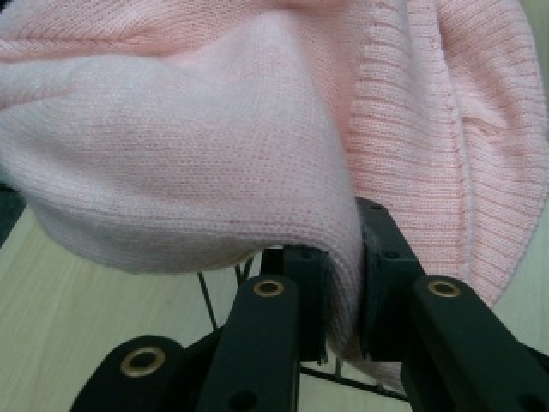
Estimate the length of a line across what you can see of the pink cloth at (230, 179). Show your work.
True size ≈ 15.0 cm
Opposite edges: (12, 179), (548, 179)
Apparent size = 548 - 12 = 536 px
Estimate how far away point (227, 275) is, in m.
0.333
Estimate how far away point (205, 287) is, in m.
0.330
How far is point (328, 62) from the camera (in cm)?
12.7
